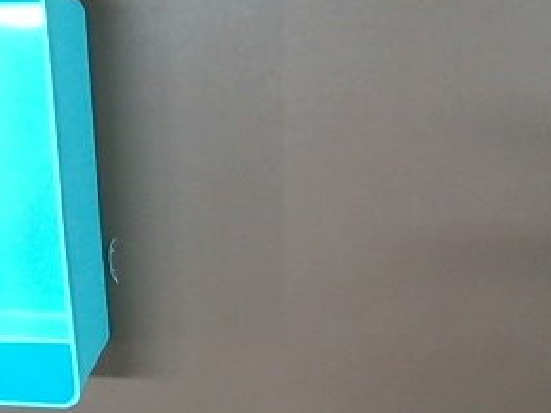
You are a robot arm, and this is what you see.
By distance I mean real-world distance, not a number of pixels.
The distance of pixel x=409, y=345 from pixel x=228, y=376 is about 17 cm.
Looking through the camera, pixel x=228, y=376 is about 67 cm away.
Between pixel x=476, y=334 and pixel x=89, y=196, the distance is 35 cm.
Pixel x=476, y=334 has a depth from the camera of 63 cm.
